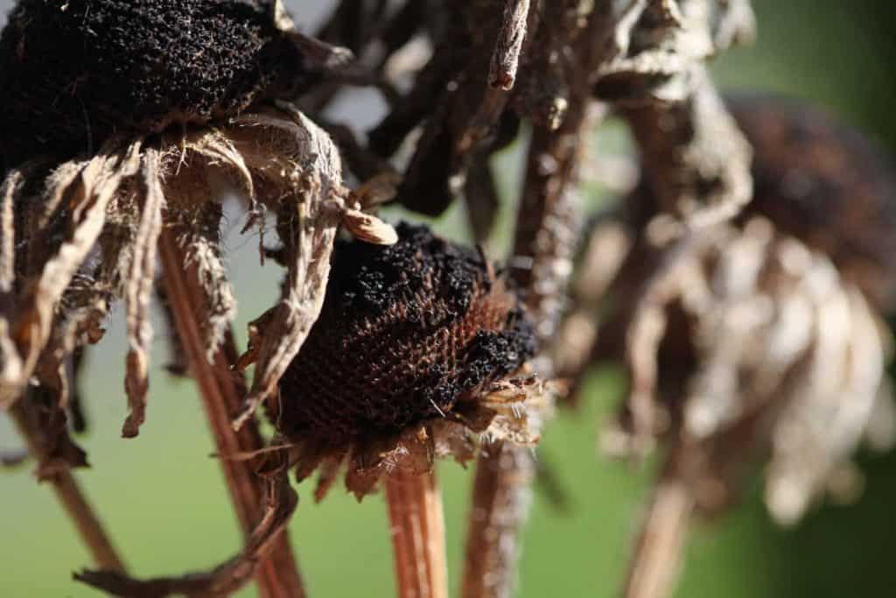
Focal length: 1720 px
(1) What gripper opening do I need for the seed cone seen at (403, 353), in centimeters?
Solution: 1.5 centimeters
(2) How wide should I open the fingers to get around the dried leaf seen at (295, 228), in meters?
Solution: 0.003 meters
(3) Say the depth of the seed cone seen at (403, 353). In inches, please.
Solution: 4.0 inches
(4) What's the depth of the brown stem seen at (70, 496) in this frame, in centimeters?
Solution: 11.4 centimeters
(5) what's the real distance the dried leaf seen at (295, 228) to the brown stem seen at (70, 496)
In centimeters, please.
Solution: 2.6 centimeters
